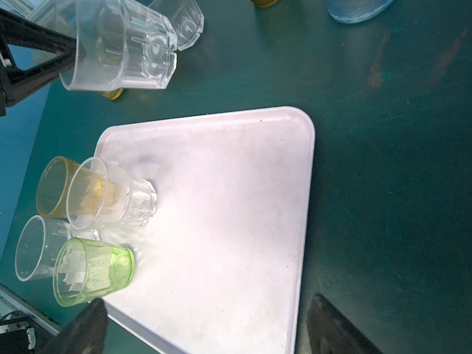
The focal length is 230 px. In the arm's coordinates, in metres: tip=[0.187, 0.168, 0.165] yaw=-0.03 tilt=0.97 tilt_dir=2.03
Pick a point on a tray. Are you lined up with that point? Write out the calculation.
Tray: at (208, 302)
Where the gripper would land if it went straight down: (291, 284)
Gap right in the picture ≈ -0.092 m
Gap up in the picture ≈ -0.020 m
Picture right, in the arm's axes = (cos(yaw), sin(yaw)) = (cos(-0.03), sin(-0.03)) = (1.000, -0.030)
Picture up, in the arm's axes = (-sin(yaw), cos(yaw)) = (0.030, 1.000)
Move = gap right × picture right + gap up × picture up = -0.092 × (1.000, -0.030) + (-0.020) × (0.030, 1.000) = (-0.093, -0.017) m
Target = tip + move = (0.187, 0.168) + (-0.093, -0.017) = (0.094, 0.151) m
Length of the move = √((-0.093)² + (-0.017)²) = 0.095 m
Lined up (within 0.02 m)? 0.095 ≥ 0.02, so no
